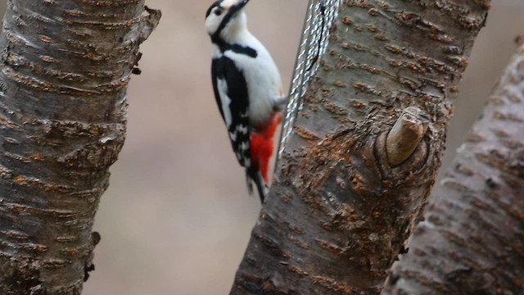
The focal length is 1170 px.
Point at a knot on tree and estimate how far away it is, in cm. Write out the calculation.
Location: (405, 135)
Edge pixels: (390, 165), (419, 109)
Apparent span = √((419 − 390)² + (165 − 109)²) = 63 px
Real span ≈ 6.3 cm
Distance from the camera = focal length × real span ÷ apparent span = 1170 × 6.3 ÷ 63 = 117.0 cm
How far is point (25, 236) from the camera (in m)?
1.251
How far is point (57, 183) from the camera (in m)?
1.245
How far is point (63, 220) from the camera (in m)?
1.258
